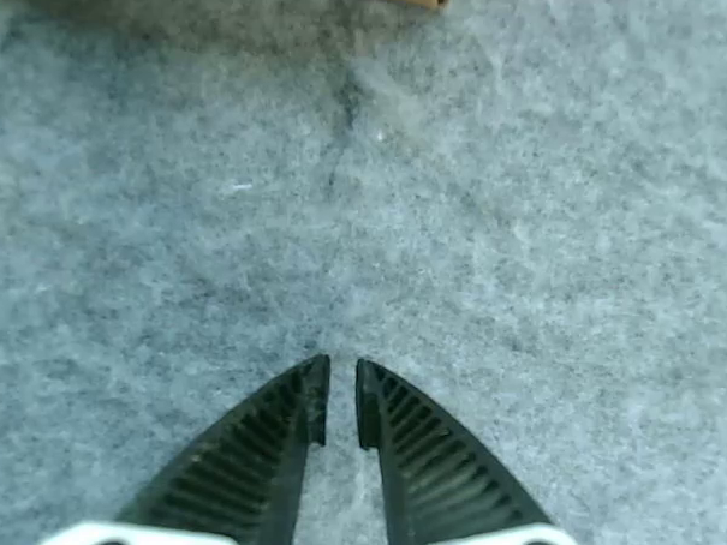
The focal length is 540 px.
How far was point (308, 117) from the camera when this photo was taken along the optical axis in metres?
0.142

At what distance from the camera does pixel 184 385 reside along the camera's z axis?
132 millimetres

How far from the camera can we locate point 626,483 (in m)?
0.134

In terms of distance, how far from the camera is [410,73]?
0.474ft

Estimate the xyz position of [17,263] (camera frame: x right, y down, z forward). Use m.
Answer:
(-0.083, -0.002, 0.134)

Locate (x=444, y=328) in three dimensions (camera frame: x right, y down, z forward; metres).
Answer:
(0.020, 0.014, 0.137)

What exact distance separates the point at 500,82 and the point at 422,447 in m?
0.100

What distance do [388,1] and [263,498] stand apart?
127 millimetres

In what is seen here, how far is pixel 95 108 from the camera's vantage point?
0.459 feet

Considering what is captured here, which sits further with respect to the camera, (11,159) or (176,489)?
(11,159)

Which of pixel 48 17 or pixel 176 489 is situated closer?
pixel 176 489

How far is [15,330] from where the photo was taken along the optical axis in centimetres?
13.2

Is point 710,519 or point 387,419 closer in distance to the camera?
point 387,419

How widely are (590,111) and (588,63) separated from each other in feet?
0.045

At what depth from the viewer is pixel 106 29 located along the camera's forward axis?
0.143m

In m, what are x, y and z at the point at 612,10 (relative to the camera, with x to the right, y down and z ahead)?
(0.069, -0.073, 0.149)

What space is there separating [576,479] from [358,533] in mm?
55

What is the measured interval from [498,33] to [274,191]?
0.245ft

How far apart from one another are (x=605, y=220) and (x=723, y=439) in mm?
64

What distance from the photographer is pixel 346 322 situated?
136 mm

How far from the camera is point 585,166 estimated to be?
14.3cm
